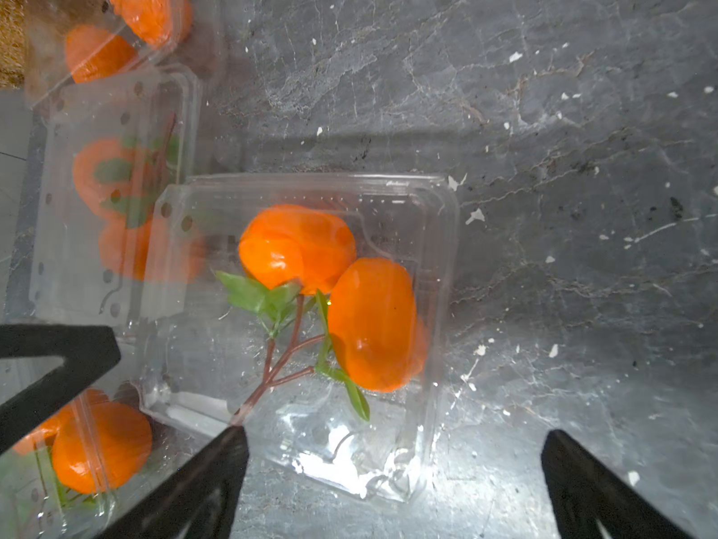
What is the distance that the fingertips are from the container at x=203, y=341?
22.8 cm
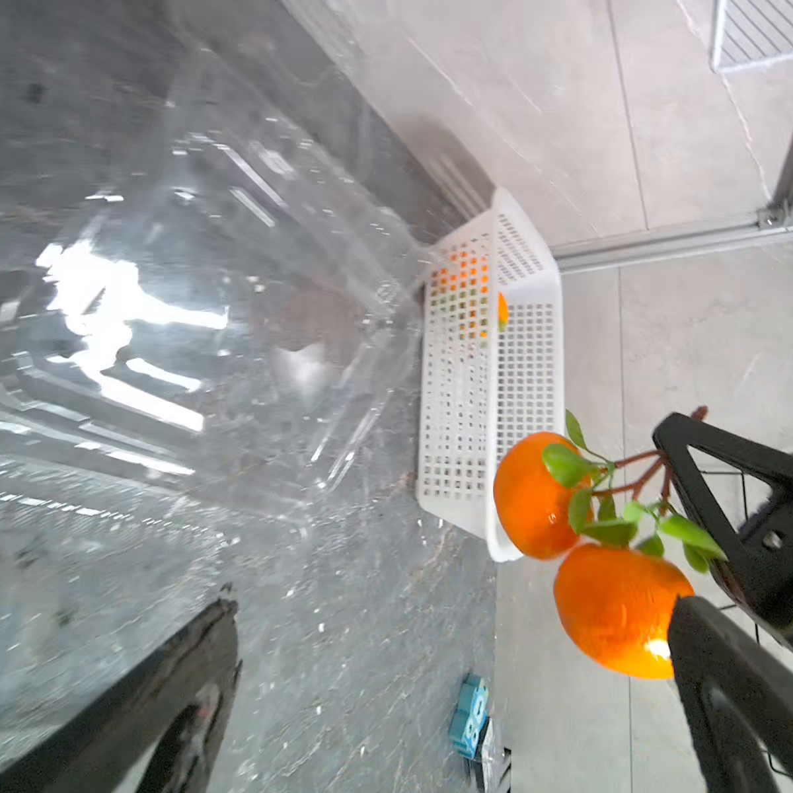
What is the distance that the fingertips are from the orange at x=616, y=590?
11.5 cm
